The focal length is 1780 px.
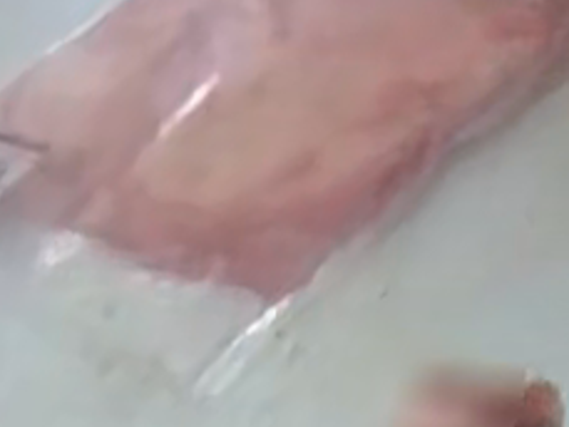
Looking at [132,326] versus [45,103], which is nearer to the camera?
[132,326]

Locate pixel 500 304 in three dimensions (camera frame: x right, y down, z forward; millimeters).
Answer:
(73, 31, 628)

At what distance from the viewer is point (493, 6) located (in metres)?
0.728

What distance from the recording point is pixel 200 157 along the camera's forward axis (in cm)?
64.9

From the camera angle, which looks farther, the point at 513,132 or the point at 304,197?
the point at 513,132

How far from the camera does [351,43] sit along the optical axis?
0.686 m

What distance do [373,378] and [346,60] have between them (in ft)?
0.459

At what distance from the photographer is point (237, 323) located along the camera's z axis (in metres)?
0.613

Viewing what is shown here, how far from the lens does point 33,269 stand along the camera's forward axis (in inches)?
25.17

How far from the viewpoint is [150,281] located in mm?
635

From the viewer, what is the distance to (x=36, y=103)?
705 mm

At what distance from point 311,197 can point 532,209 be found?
0.278ft

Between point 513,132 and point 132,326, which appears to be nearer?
point 132,326

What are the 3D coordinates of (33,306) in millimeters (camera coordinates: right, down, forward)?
(-89, 33, 628)

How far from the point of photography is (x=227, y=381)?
1.957 ft

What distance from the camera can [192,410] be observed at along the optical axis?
0.590 metres

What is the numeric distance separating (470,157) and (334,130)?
0.058 meters

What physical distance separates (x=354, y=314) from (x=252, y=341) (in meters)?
0.038

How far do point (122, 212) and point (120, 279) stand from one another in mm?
27

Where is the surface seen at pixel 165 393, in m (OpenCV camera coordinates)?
(-0.040, 0.060, 0.598)

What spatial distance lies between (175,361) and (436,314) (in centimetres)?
9.1
